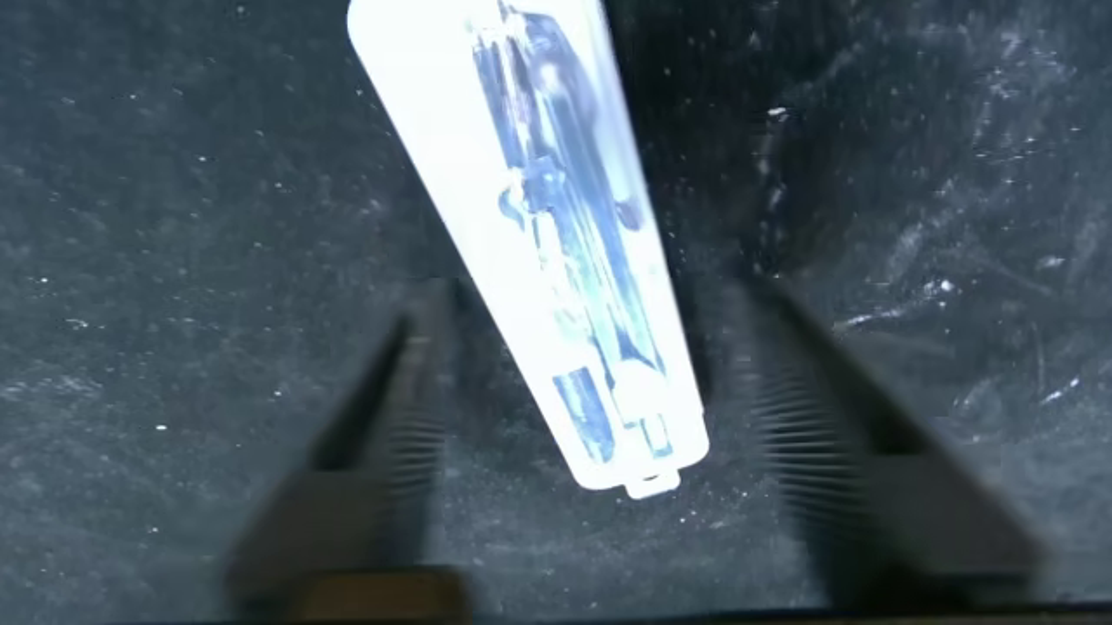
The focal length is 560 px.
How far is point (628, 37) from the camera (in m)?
0.094
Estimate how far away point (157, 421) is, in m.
0.134
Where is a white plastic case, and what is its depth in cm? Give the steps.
Location: (539, 226)
Edge pixels: (465, 268), (641, 180)
Apparent size = √((641 − 465)² + (268 − 180)²) = 197 px
True size ≈ 3.6 cm
Depth = focal length × true size ÷ apparent size = 560 × 3.6 ÷ 197 = 10.2 cm
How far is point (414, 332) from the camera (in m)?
0.101
